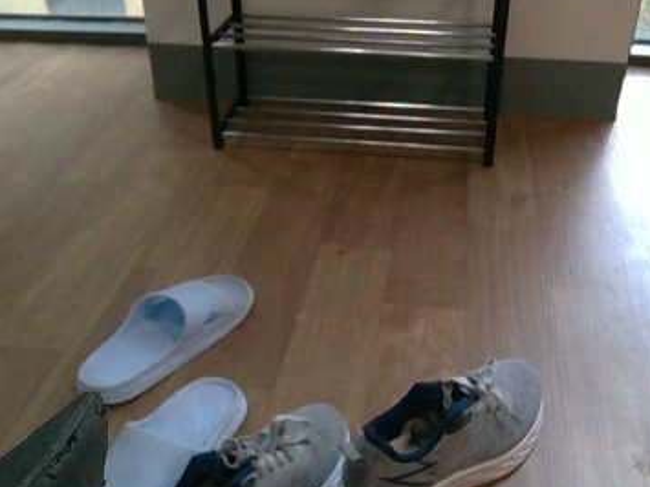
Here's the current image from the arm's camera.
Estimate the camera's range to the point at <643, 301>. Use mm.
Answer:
roughly 933 millimeters
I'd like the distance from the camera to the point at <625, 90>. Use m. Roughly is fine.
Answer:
roughly 1.60 meters
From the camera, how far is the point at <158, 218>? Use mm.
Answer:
roughly 1137 millimeters
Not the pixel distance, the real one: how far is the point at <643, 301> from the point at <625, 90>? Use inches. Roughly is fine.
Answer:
roughly 33 inches
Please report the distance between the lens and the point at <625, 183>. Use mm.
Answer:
roughly 1230 millimeters
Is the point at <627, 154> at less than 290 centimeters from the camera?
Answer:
yes
